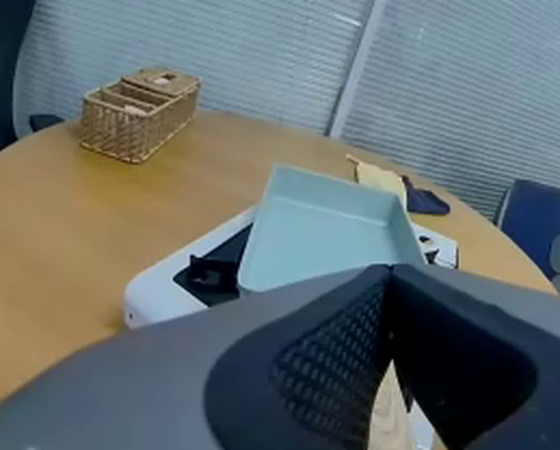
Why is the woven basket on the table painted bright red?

It isn't red; the woven basket is a natural tan-brown.

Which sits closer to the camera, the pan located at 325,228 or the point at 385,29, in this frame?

pan located at 325,228

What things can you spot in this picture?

A wicker basket, a pale blue pan, a portable stove, cloths, a table, chairs and window blinds.

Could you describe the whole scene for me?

A rounded wooden table stands in front of windows covered by blinds. On it are a woven basket with compartments and a white and black portable stove holding a shallow rectangular pan, with some cloth items behind. The dark gripper fills the bottom of the view, and parts of chairs show at the edges.

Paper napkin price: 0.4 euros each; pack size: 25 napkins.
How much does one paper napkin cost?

One paper napkin costs 0.4 euros.

